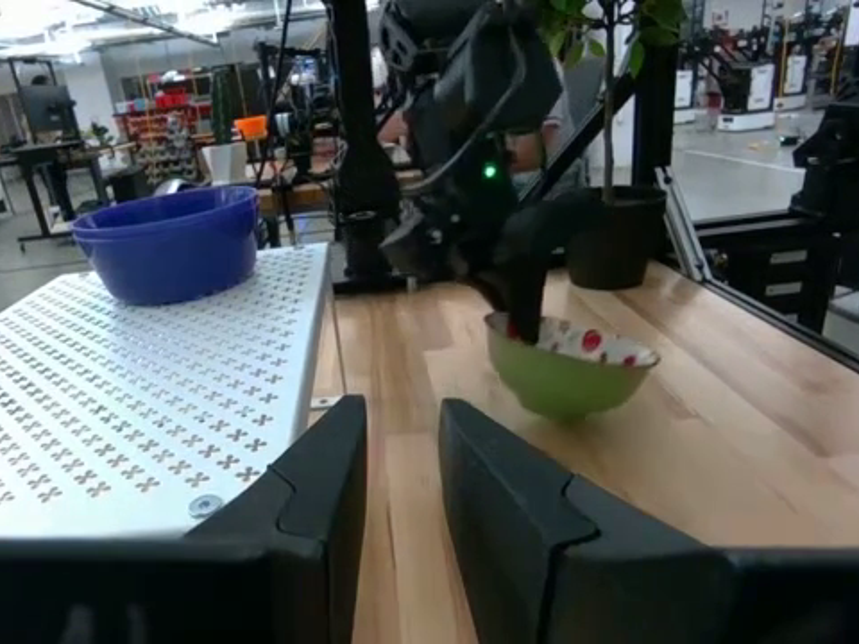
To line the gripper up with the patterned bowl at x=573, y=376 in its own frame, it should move 12.5 cm to the right and 10.0 cm down.
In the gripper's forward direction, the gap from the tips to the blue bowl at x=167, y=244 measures 26.6 cm.
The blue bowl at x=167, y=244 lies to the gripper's left.
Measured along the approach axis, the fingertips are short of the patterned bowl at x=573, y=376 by 24.1 cm.
